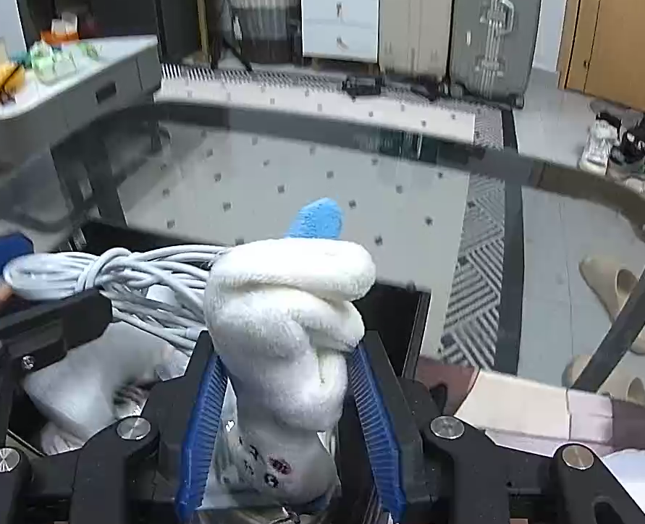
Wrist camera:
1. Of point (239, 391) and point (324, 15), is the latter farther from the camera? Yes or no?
yes
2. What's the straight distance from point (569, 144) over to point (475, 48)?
20.4 in
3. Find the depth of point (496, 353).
9.9 in
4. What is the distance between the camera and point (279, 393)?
4.0 in
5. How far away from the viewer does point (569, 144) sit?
56.6 in
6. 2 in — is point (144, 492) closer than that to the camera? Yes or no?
no
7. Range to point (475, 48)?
60.2 in
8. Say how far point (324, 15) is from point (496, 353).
70.7 in
